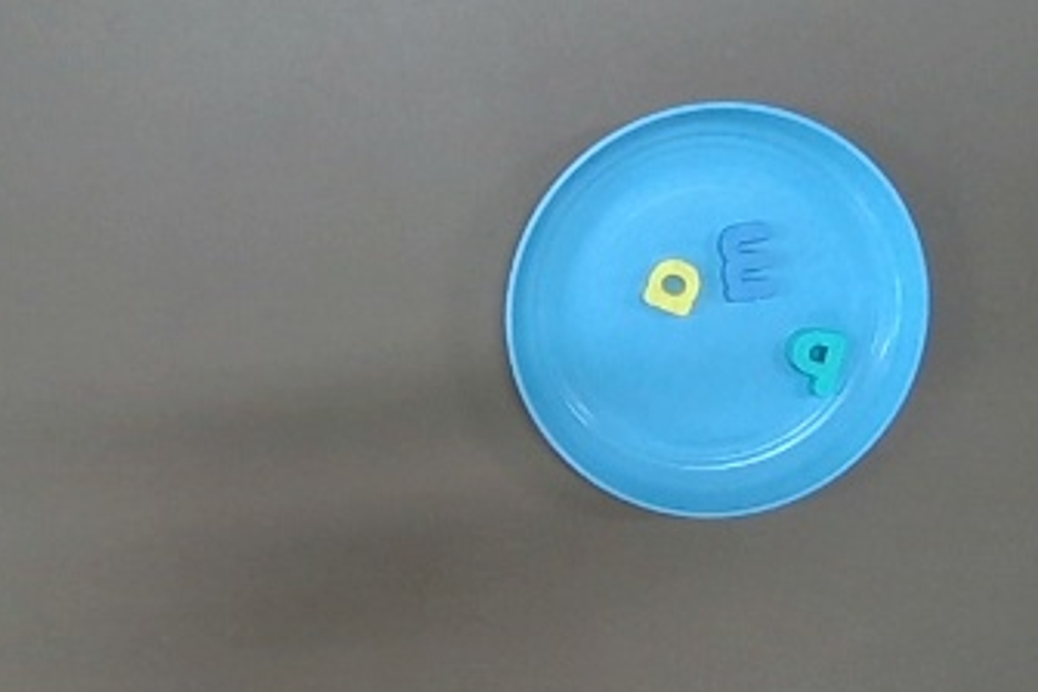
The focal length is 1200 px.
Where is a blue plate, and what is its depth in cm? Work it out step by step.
Location: (721, 282)
Edges: (508, 308), (928, 308)
Apparent size = 928 - 508 = 420 px
Actual size: about 19.5 cm
Distance = focal length * actual size / apparent size = 1200 * 19.5 / 420 = 55.7 cm
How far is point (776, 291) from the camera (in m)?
0.572
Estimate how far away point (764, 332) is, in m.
0.575
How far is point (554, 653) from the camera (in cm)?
60.7
